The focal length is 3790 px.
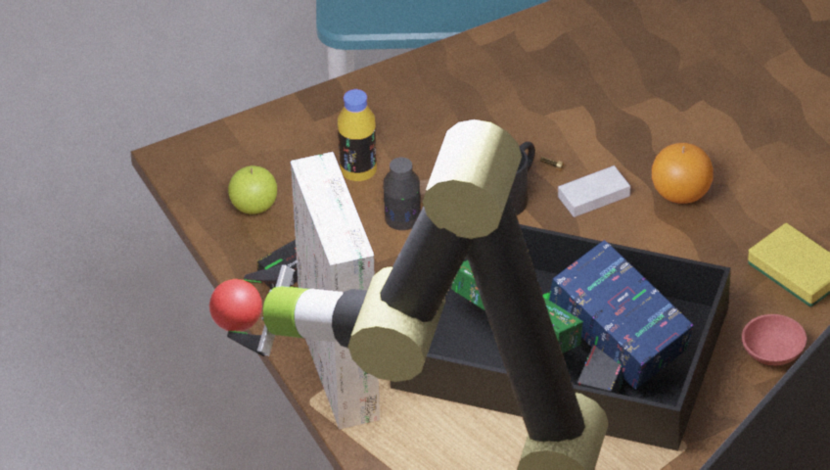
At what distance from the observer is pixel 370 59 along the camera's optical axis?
6.230m

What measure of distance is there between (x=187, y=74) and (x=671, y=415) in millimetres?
1711

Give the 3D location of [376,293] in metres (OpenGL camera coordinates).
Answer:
(-0.045, -0.067, -4.393)

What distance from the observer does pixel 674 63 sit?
5.277m

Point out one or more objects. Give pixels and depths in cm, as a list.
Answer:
- bowl (773, 339): 489.7 cm
- bottle (401, 195): 500.9 cm

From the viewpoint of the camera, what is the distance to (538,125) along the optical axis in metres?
5.194

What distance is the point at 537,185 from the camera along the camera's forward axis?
5111mm

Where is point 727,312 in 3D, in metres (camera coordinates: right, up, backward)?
(0.407, -0.101, -4.937)

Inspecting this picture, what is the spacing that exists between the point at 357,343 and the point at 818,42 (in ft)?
3.896

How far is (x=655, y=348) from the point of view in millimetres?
4780

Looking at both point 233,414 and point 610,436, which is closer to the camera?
point 610,436

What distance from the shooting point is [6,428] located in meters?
5.670

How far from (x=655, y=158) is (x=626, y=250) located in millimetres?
264

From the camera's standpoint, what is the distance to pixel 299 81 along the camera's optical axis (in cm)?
619.5

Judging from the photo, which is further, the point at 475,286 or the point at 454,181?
the point at 475,286

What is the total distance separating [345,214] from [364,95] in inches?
16.96

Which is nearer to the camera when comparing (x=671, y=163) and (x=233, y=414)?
(x=671, y=163)

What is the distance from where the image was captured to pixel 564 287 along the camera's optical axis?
15.801 feet
